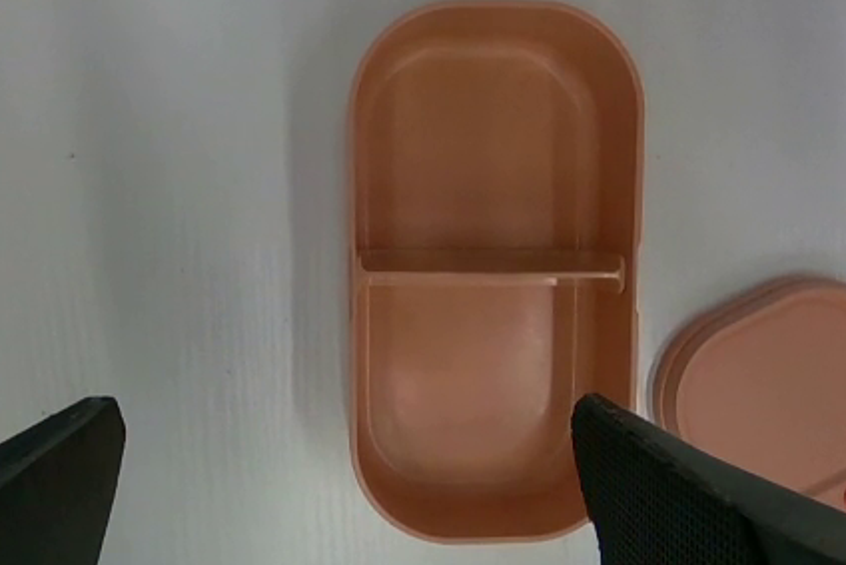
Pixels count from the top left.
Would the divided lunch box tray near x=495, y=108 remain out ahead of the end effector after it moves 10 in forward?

no

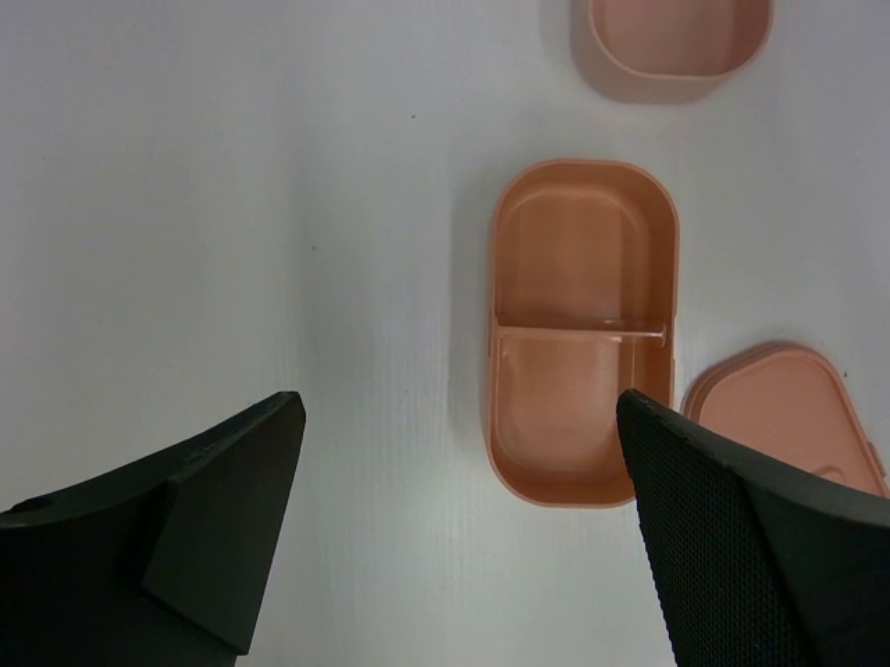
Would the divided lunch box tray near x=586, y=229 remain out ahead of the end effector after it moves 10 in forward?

no

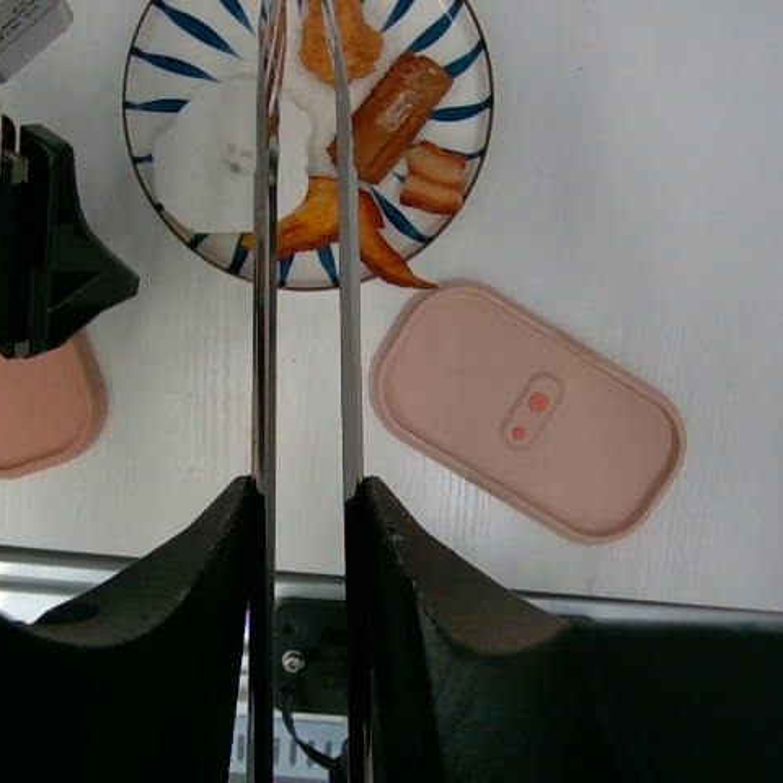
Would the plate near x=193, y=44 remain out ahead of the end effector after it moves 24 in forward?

no

